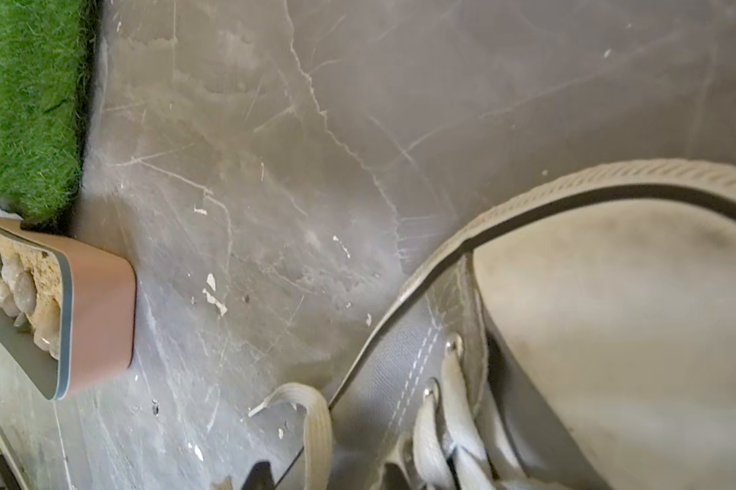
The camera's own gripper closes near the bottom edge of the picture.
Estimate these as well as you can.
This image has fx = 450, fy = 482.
The lateral offset of the grey canvas sneaker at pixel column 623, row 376 from the gripper fingertips is 6.2cm right.
The grey canvas sneaker is at a depth of 9.2cm.
